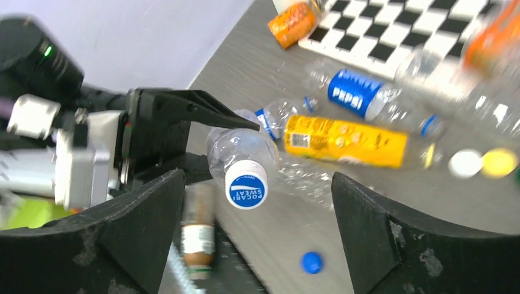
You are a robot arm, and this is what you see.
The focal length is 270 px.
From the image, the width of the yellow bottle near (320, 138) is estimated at 2.2 inches.
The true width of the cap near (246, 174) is 1.1 inches.
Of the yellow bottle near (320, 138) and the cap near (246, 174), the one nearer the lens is the cap.
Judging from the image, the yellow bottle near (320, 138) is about 8.4 inches long.
